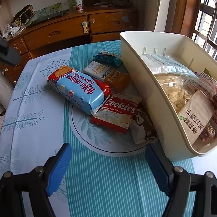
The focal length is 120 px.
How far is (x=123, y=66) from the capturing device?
32.3 centimetres

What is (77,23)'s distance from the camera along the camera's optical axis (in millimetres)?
647

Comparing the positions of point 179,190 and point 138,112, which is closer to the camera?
point 179,190

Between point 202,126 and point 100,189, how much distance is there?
20.6 centimetres

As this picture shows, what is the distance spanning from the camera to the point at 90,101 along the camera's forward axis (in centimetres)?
21.1

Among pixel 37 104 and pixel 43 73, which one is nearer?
pixel 37 104

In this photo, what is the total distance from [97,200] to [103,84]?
8.32 inches

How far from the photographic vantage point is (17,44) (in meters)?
0.621

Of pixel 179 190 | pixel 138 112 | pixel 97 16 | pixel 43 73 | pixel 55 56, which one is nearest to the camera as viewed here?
pixel 179 190

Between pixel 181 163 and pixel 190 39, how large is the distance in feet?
1.220

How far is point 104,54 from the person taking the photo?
326mm

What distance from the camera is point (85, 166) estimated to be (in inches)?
7.24

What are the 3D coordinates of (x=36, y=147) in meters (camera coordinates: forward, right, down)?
(0.203, -0.145, 0.078)

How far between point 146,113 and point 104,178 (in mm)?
143

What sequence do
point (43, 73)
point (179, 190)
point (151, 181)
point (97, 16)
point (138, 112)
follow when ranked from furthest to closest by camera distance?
point (97, 16)
point (43, 73)
point (138, 112)
point (151, 181)
point (179, 190)

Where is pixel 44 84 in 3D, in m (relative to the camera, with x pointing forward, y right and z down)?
(0.306, -0.186, -0.072)

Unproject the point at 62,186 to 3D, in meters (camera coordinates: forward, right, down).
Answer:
(0.164, -0.079, 0.132)

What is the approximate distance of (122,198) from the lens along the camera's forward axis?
0.496 ft

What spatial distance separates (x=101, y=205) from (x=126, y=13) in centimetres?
95.9

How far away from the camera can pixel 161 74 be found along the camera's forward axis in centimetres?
20.7

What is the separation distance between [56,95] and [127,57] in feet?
0.643

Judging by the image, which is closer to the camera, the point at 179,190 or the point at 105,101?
the point at 179,190

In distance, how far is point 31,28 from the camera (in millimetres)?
589
